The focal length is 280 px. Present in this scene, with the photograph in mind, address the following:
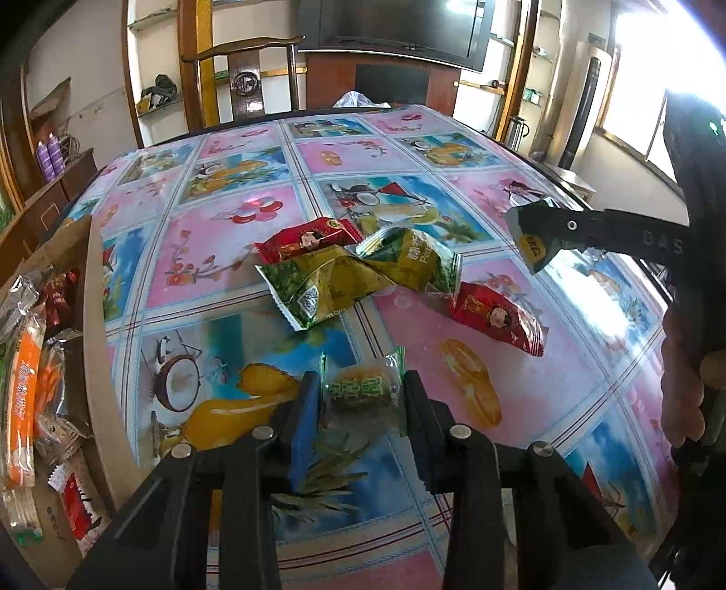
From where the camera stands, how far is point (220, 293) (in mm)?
162

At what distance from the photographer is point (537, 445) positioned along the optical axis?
64 mm

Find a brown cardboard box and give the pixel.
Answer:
[97, 344]

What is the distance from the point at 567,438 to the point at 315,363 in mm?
149

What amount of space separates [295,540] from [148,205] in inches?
13.42

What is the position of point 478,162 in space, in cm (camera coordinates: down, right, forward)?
(-20.1, 16.4, 33.2)

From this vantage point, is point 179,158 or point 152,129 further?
point 152,129

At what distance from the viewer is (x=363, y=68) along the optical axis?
3.808 ft

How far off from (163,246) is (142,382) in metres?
0.13

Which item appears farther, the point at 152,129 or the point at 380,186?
the point at 152,129

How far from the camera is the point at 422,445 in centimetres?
8.0

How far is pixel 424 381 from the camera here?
13.4 centimetres

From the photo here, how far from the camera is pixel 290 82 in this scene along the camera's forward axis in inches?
30.52

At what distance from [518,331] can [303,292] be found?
120 millimetres

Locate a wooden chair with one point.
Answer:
[247,68]

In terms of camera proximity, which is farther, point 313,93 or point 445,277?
point 313,93

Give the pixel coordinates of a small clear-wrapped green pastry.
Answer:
(363, 387)

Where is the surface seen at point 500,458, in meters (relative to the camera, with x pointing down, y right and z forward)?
(0.046, 0.042, 0.067)

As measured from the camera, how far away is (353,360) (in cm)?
14.0

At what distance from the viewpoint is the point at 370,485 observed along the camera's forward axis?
0.332 feet
